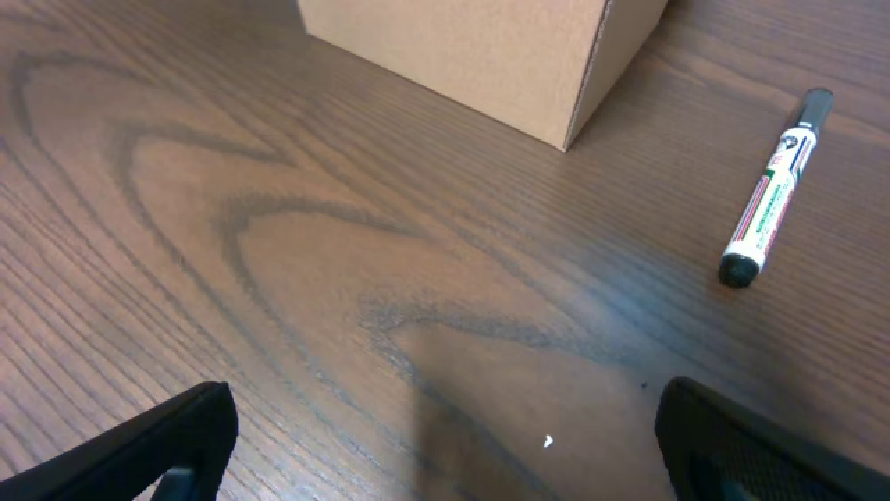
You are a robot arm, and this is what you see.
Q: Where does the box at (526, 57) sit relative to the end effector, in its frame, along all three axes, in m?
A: Along the gripper's own axes, the box at (526, 57) is offset from the fingertips by 0.039 m to the right, 0.065 m up and 0.155 m forward.
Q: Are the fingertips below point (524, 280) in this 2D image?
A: Yes.
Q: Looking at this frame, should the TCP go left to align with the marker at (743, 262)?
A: no
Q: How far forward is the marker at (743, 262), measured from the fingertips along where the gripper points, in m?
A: Projected onto the approach axis, the distance from the fingertips to the marker at (743, 262) comes to 0.101 m.
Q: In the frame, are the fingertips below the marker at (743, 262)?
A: Yes.
